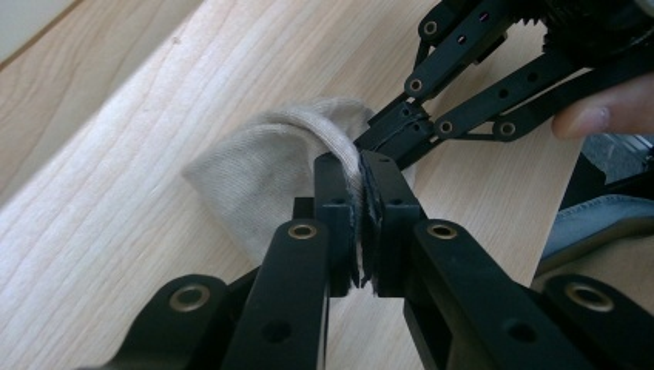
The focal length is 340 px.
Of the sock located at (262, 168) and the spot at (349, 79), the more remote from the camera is the spot at (349, 79).
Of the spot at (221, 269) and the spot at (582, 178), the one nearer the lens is the spot at (221, 269).
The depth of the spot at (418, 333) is 2.9 in.
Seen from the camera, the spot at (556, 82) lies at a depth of 4.6 in.
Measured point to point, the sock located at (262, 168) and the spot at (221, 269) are 2.3 in apart.
